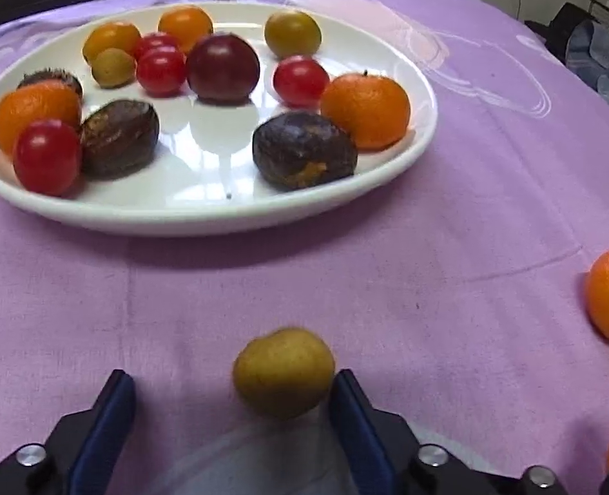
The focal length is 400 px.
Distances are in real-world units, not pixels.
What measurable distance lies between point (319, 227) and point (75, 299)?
0.104 meters

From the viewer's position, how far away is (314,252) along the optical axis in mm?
160

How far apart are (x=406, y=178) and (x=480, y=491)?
15.7 centimetres

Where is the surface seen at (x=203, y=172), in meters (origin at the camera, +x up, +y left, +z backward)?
(0.034, 0.044, -0.172)

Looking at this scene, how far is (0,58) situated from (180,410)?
0.363m

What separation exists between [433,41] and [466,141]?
0.156 meters

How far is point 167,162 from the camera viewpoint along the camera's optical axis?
0.571ft

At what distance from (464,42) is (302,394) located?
1.262 feet

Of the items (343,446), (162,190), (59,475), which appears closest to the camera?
(59,475)

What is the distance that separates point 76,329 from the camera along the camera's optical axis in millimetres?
122

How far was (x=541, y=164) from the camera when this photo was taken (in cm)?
23.4

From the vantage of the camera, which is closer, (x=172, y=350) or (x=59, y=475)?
(x=59, y=475)

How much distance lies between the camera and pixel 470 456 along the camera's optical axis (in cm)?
11.5

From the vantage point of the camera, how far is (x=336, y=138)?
15.5 centimetres

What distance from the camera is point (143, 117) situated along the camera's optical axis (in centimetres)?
15.6

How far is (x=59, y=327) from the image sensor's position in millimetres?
121

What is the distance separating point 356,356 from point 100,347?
8.9 cm

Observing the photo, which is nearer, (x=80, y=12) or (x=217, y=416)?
(x=217, y=416)

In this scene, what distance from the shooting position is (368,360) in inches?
5.24

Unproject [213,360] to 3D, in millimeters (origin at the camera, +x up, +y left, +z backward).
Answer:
(-37, 29, -124)

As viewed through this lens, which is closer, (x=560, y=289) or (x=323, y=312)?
(x=323, y=312)

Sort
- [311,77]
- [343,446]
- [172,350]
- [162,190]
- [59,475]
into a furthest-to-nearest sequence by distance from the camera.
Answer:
[311,77] > [162,190] > [172,350] > [343,446] > [59,475]

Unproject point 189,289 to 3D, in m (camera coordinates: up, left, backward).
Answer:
(-0.015, 0.042, -0.140)
